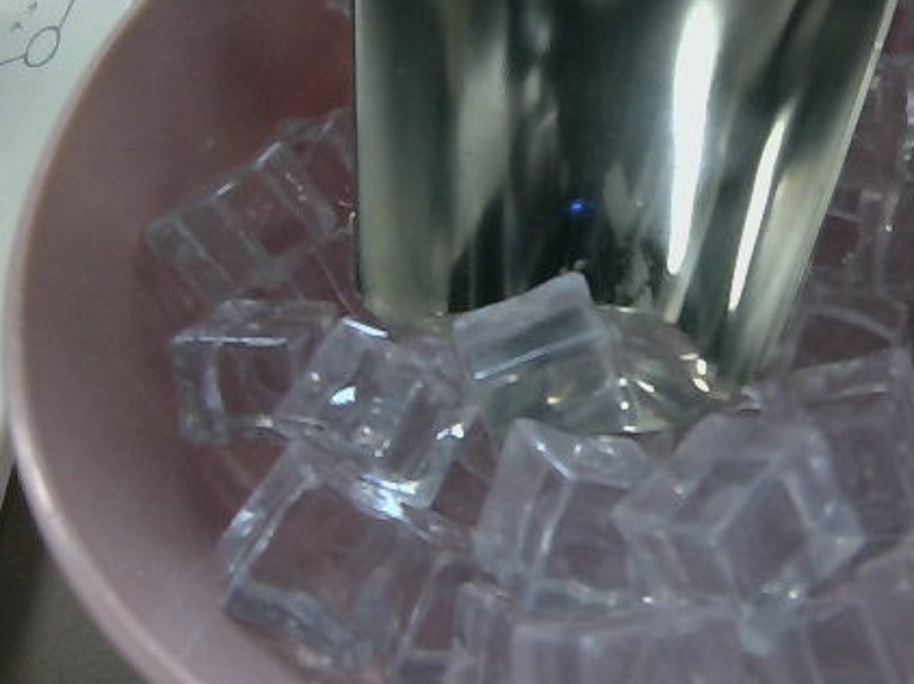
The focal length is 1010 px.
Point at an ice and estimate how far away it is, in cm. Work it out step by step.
Pixel: (551, 544)
Edges: (555, 604), (569, 434)
Size in pixels = √((569 − 555)² + (604 − 434)²) = 171 px
Physical size ≈ 2.1 cm
Distance = focal length × physical size / size in pixels = 1010 × 2.1 / 171 = 12.4 cm
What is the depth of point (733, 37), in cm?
15.9
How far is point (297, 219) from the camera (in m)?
0.204
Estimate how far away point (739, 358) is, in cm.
16.2
